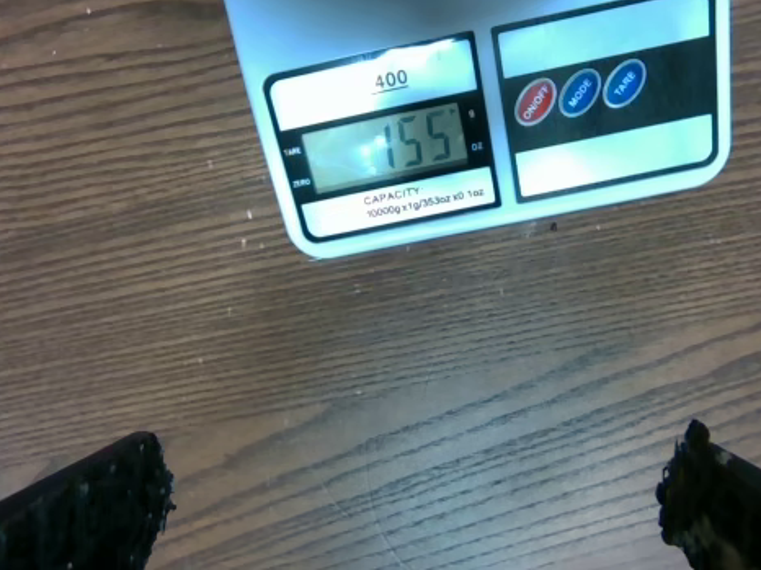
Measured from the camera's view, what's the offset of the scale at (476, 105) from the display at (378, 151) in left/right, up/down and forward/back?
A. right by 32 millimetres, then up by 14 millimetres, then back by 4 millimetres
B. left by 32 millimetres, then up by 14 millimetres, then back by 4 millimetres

A

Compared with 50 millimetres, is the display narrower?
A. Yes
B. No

A

